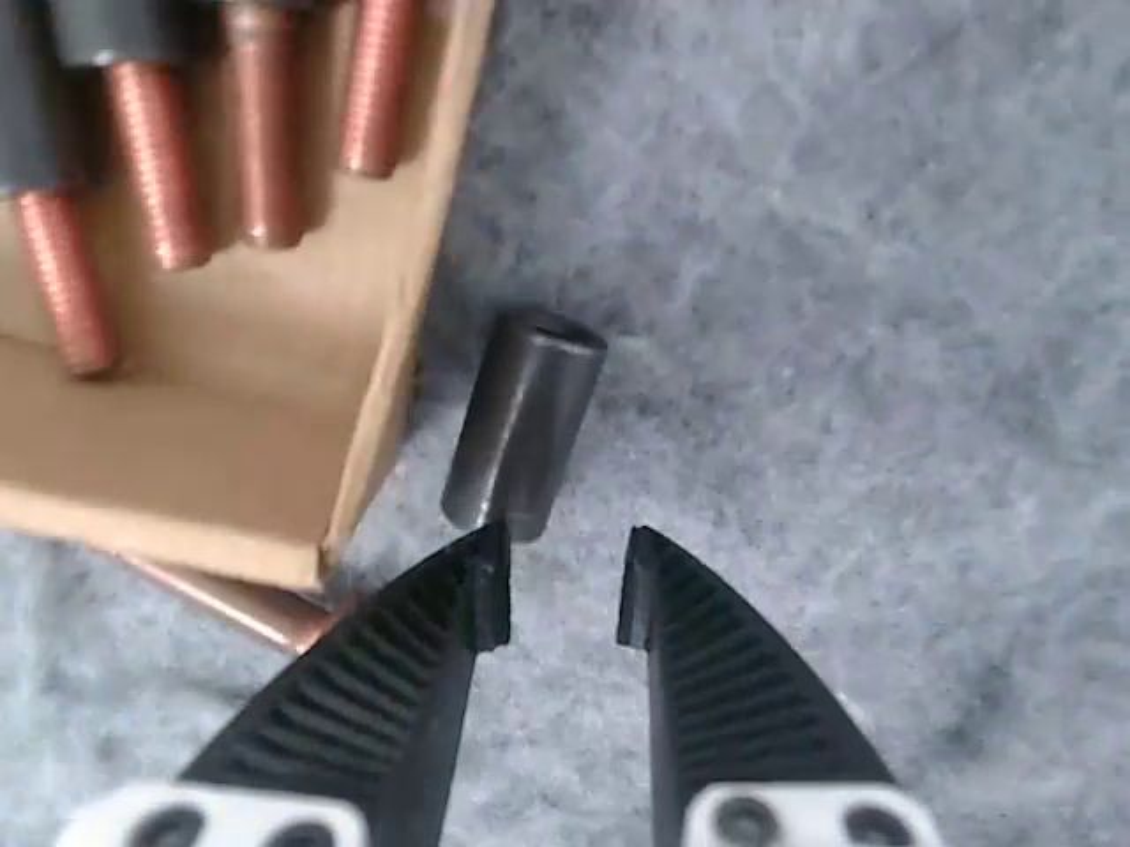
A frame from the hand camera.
in the frame, does the bare dark sleeve at <525, 426> sit left or right of the bolt at <249, 606>?
Options: right | left

right

In the frame, which way do you look from the bare dark sleeve at <525, 426> to find the bolt at <249, 606>: down or up?
Options: down | up

down

Based on the image, is the bare dark sleeve at <525, 426> more than 0.007 m across?
Options: No | Yes

Yes

